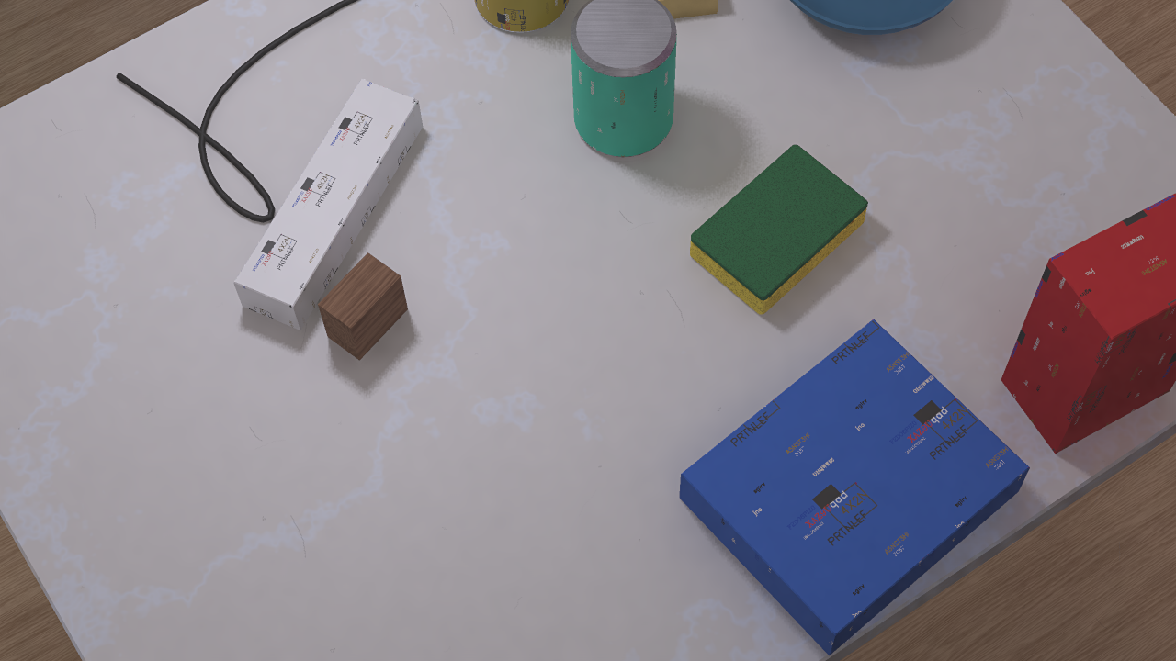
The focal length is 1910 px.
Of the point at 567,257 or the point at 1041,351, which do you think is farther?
the point at 567,257

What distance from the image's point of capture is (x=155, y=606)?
4.098ft

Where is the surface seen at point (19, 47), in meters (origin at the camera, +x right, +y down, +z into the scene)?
(-0.748, -0.373, 2.507)

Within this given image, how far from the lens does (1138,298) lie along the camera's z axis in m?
1.150

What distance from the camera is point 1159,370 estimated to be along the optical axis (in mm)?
1251

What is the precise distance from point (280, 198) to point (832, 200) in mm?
401

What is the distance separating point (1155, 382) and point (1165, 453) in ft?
3.254

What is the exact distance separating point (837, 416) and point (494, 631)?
26.5 cm

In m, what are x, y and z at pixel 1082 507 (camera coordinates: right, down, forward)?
(0.566, 0.202, 2.182)

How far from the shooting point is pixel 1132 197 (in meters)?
1.381

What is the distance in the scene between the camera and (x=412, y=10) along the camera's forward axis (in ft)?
4.823

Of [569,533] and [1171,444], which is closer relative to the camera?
[569,533]

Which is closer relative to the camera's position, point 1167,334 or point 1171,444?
point 1167,334

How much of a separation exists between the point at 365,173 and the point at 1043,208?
1.605 ft

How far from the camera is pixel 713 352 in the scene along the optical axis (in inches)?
52.32

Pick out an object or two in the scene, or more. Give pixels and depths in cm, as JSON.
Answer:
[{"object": "sponge", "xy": [778, 229], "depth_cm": 134.2}]

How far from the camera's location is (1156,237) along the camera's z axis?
1170mm

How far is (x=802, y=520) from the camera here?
1224 millimetres
